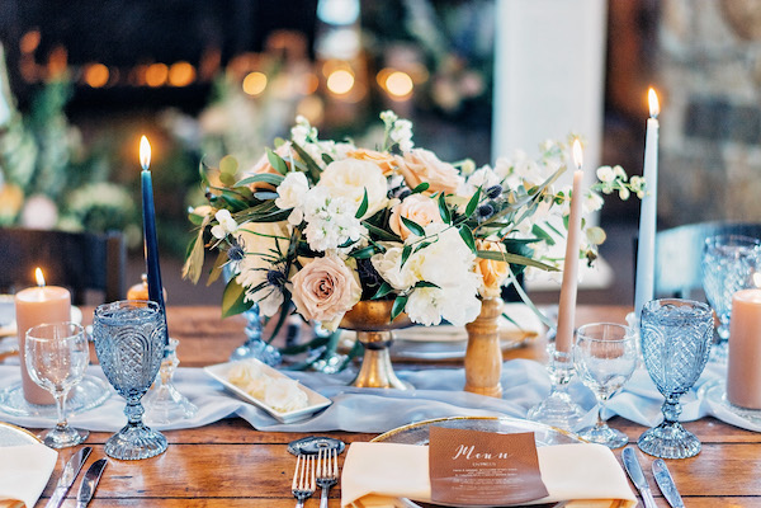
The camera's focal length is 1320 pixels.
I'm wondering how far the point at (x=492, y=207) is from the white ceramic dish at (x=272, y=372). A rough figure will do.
Approximately 0.3 meters.

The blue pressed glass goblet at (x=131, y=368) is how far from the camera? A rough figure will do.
Approximately 1.4 meters.

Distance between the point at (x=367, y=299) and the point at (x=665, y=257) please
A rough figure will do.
Approximately 0.7 meters.

